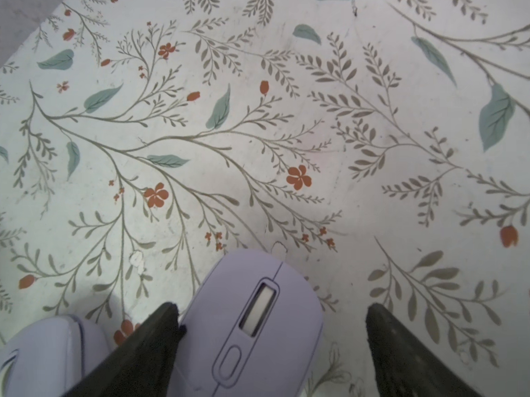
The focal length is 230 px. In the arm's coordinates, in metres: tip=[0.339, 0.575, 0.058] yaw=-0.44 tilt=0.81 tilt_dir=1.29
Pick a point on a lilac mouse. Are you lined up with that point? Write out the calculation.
Lilac mouse: pixel (252, 324)
Spot straight below the gripper: (273, 319)
Error right in the image ≈ -0.008 m
Error up in the image ≈ -0.002 m
Image right, in the arm's axes = (cos(yaw), sin(yaw)) = (cos(-0.44), sin(-0.44)) = (0.905, -0.426)
Image up, in the arm's axes = (-sin(yaw), cos(yaw)) = (0.426, 0.905)
Move = error right × image right + error up × image up = -0.008 × (0.905, -0.426) + (-0.002) × (0.426, 0.905) = (-0.008, 0.002) m
New position = tip + move = (0.339, 0.575) + (-0.008, 0.002) = (0.331, 0.577) m
Distance to move = √((-0.008)² + 0.002²) = 0.008 m
Lined up (within 0.02 m)? 0.008 < 0.02, so yes
